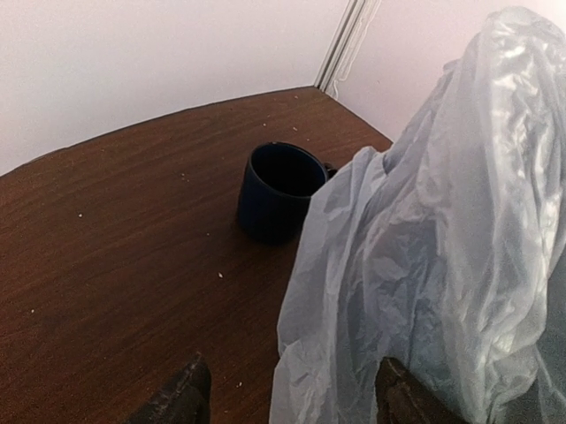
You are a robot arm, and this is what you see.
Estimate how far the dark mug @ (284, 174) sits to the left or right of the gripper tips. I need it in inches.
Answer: Best guess: 0.5 in to the left.
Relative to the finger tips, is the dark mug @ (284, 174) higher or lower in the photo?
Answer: The dark mug @ (284, 174) is higher in the photo.
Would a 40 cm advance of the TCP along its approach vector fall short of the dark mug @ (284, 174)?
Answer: no
